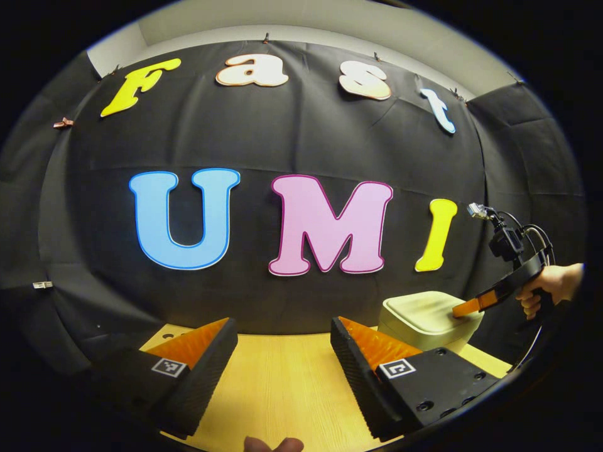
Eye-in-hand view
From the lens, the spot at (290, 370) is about four hundred thirty-two millimetres away.
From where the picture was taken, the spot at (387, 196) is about five hundred thirty-five millimetres away.
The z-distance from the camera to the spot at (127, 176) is four hundred nine millimetres.
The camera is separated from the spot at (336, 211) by five hundred twenty-six millimetres.
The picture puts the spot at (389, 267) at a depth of five hundred seventy-eight millimetres.
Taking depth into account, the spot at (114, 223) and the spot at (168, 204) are two hundred twenty-two millimetres apart.
